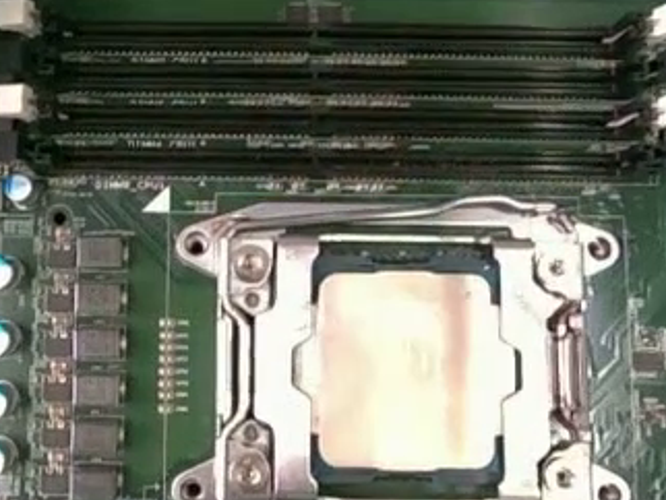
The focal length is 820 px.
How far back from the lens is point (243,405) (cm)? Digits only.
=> 18.1
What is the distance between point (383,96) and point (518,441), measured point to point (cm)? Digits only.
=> 8.4
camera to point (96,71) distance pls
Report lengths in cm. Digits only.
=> 18.6
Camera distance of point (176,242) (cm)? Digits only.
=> 18.6
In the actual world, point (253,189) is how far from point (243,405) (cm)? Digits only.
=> 5.0
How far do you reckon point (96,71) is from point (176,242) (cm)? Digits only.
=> 4.5
